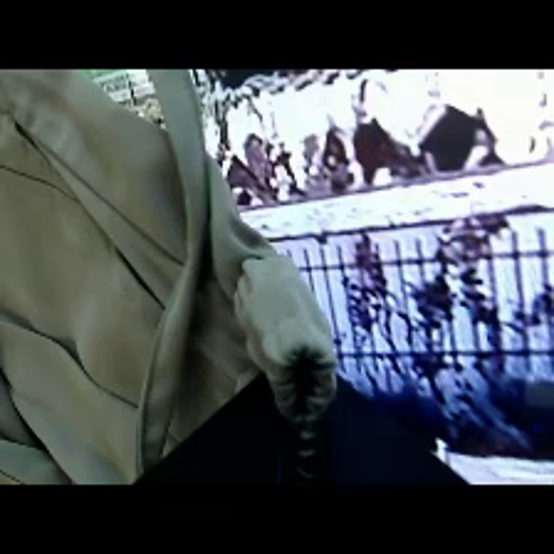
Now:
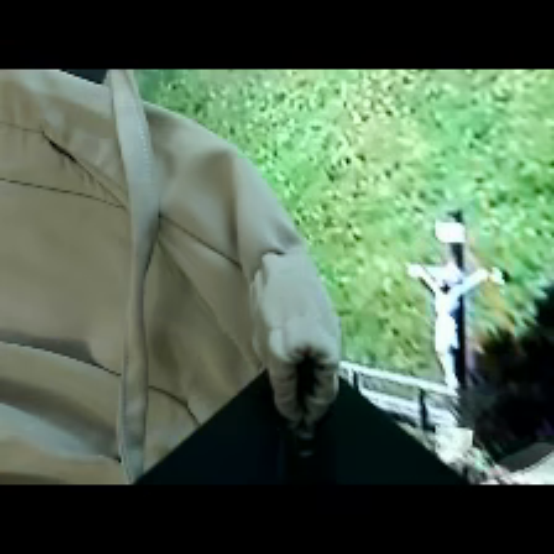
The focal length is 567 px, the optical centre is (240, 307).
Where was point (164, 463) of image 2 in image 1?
on the gripper
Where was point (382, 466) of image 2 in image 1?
on the gripper
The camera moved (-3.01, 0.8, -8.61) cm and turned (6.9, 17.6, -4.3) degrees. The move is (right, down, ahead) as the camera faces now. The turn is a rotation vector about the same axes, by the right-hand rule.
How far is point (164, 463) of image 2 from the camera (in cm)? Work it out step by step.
Same point in image 1: it moves with the camera, so can't triangulate
Depth: about 10.4 cm
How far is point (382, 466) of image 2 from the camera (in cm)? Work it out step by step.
Same point in image 1: it moves with the camera, so can't triangulate
Depth: about 10.3 cm
